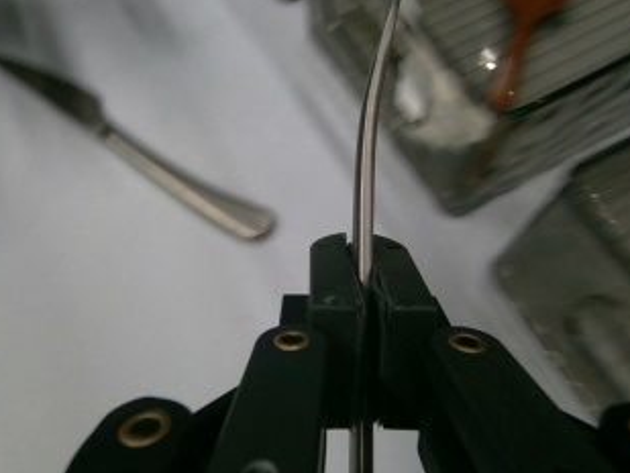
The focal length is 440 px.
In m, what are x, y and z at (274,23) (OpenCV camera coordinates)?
(-0.025, -0.132, 0.274)

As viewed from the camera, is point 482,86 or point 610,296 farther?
point 482,86

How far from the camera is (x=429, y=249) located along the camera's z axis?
0.673ft

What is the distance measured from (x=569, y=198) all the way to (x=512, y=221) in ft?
0.26

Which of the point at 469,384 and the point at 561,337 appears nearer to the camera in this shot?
the point at 469,384

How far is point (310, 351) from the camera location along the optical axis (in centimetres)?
6.6

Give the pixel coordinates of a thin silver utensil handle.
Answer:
[368,125]

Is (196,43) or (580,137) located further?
(196,43)

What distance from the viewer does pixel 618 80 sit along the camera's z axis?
157mm

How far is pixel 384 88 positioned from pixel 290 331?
0.17 meters

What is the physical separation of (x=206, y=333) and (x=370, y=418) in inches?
5.11

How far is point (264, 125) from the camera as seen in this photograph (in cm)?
24.1

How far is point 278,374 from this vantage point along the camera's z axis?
6.2 centimetres

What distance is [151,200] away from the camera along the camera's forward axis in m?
0.23

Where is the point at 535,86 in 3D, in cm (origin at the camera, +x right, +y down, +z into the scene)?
(11.9, -8.1, 24.0)

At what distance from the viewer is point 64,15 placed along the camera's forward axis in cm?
29.1

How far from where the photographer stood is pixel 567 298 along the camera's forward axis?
15.4 centimetres

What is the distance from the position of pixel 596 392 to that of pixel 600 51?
0.19 metres
